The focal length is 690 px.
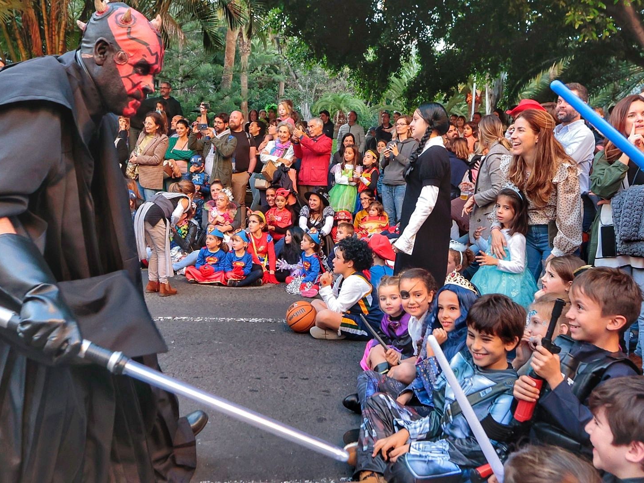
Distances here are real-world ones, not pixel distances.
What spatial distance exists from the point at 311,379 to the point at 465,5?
36.7 ft

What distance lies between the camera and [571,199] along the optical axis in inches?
190

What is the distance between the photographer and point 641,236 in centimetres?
435

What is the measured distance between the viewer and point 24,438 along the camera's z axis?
2189 mm

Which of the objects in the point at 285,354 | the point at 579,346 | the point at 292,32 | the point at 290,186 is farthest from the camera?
the point at 292,32

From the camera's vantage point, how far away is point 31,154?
81.5 inches

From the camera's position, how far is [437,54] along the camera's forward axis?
52.2 feet

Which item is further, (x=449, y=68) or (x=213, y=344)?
(x=449, y=68)

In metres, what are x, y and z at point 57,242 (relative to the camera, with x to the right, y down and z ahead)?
(-0.87, 0.00, 2.28)

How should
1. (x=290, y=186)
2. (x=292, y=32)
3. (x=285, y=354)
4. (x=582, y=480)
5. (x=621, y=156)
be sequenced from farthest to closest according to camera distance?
(x=292, y=32), (x=290, y=186), (x=285, y=354), (x=621, y=156), (x=582, y=480)

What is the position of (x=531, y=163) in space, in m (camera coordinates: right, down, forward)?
(1.46, -0.54, 4.87)

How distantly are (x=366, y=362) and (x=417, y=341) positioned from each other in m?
0.68

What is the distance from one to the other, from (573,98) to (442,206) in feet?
12.9

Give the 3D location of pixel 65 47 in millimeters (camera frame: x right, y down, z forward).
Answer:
(-5883, -4454, 15817)

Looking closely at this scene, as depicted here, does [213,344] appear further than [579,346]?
Yes

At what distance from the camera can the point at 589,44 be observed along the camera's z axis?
45.7ft

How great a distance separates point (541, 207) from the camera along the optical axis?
16.2 feet

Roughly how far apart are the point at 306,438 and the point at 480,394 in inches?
53.7

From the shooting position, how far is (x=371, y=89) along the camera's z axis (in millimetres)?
16569

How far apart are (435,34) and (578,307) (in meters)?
13.2

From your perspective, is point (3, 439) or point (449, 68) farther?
point (449, 68)

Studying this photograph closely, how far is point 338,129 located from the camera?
14820mm

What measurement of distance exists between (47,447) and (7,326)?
591mm
